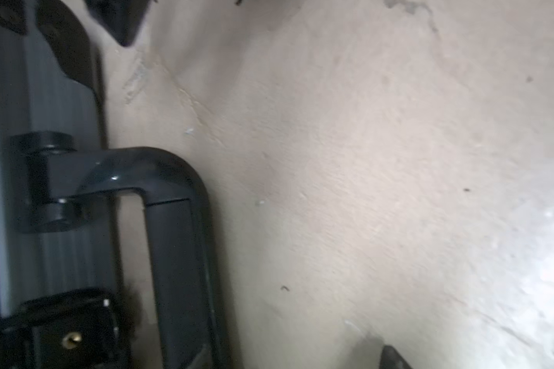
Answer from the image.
Estimate how much forward motion is left before the fingertips come level with the latch at 68,338.
0.011m
Please say if the latch at 68,338 is on the left or right of the tool.
Left
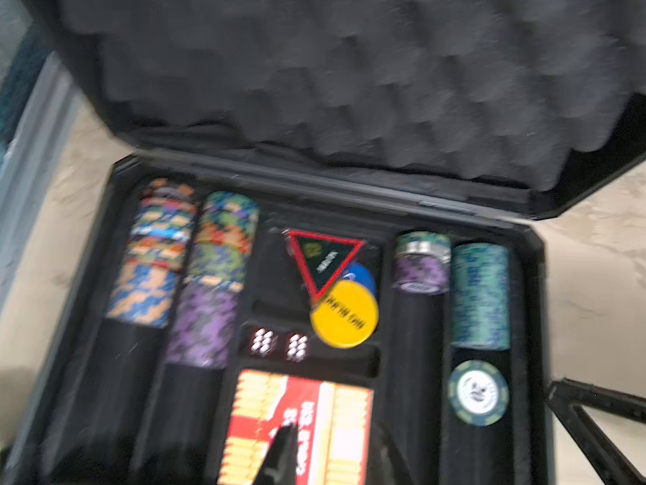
Estimate how much forward motion is left before the fingertips come level with the open black case at 538,332.
0.146m
Please say if the open black case at 538,332 is on the left or right of the tool.
Right
